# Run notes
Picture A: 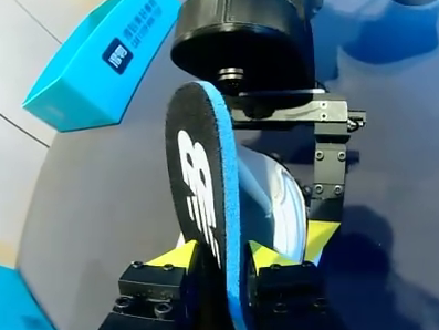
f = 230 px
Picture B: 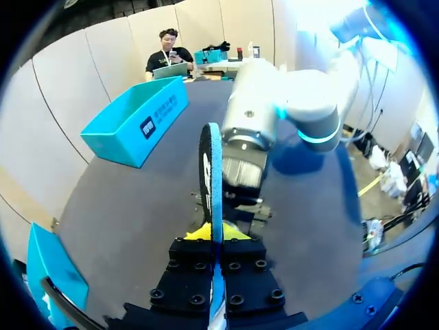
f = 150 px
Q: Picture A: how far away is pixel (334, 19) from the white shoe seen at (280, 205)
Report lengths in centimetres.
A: 31.8 centimeters
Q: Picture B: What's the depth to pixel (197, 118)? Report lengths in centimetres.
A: 51.1 centimeters
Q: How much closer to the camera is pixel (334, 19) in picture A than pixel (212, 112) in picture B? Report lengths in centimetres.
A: 25.5 centimeters
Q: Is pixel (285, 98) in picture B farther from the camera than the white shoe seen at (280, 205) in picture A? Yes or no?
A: yes
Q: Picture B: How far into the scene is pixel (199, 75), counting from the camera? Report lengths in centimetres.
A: 152.4 centimeters
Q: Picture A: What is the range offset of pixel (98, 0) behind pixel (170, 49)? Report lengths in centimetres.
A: 121.3 centimeters
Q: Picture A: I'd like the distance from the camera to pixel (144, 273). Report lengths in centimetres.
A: 8.3 centimeters
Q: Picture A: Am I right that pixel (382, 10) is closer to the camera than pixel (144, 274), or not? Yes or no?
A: no
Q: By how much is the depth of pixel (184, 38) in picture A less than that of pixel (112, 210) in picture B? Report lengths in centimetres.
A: 21.9 centimeters
